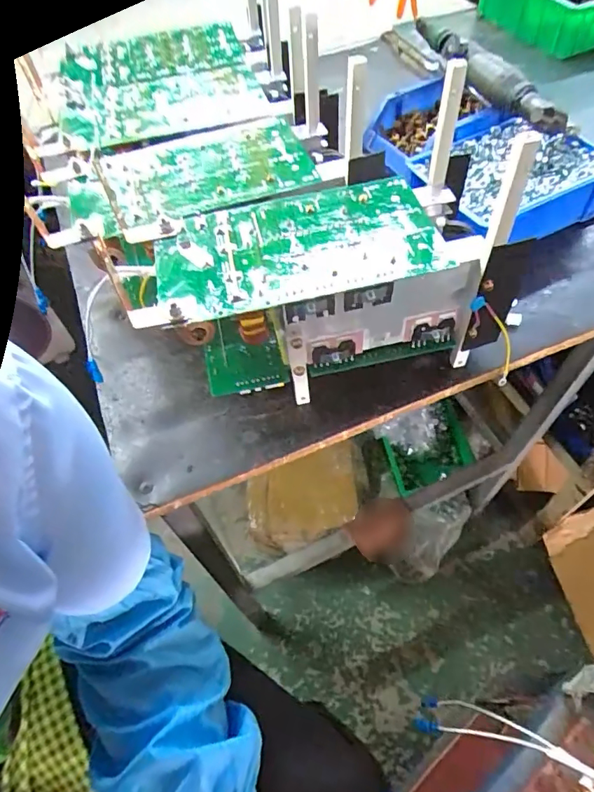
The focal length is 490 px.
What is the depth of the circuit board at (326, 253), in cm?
38.8
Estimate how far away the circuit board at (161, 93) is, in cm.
55.9
